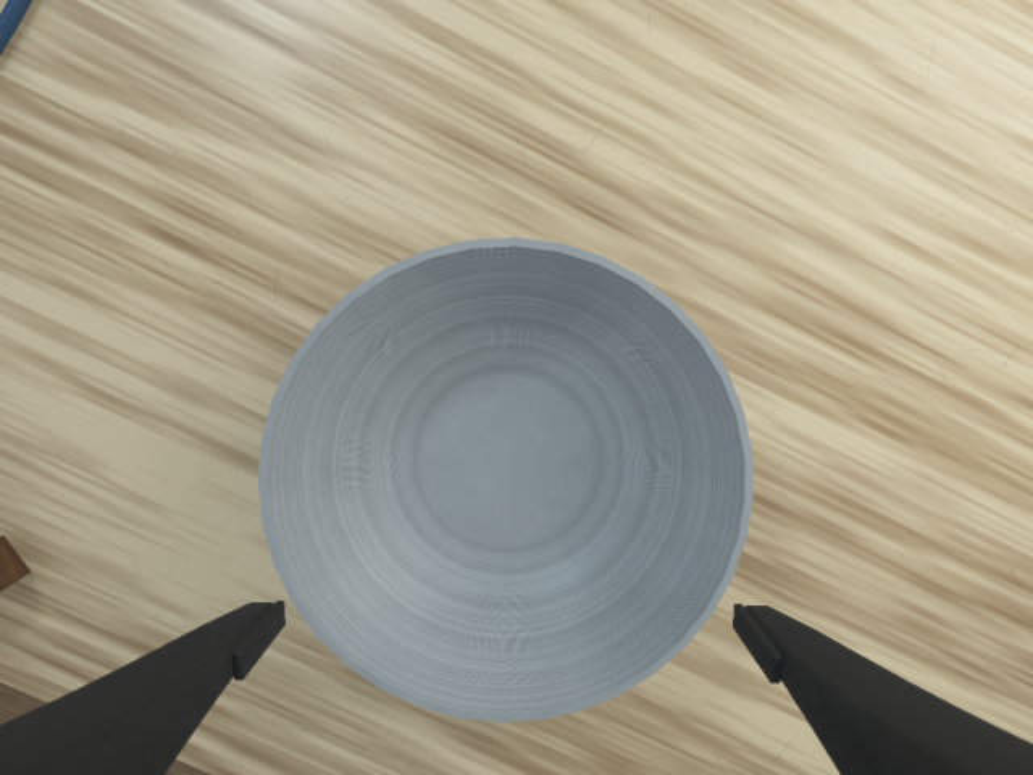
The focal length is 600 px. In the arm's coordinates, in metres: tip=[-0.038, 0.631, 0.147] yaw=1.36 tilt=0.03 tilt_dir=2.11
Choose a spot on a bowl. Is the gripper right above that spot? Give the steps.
Bowl: pixel (506, 480)
Spot straight below the gripper: (509, 462)
Gap right in the image ≈ -0.001 m
Gap up in the image ≈ -0.008 m
Image right, in the arm's axes = (cos(yaw), sin(yaw)) = (cos(1.36), sin(1.36)) = (0.209, 0.978)
Image up, in the arm's axes = (-sin(yaw), cos(yaw)) = (-0.978, 0.209)
Move = gap right × image right + gap up × image up = -0.001 × (0.209, 0.978) + (-0.008) × (-0.978, 0.209) = (0.008, -0.003) m
Target = tip + move = (-0.038, 0.631) + (0.008, -0.003) = (-0.030, 0.628) m
Length of the move = √(0.008² + (-0.003)²) = 0.009 m
Lined up (within 0.02 m)? 0.009 < 0.02, so yes
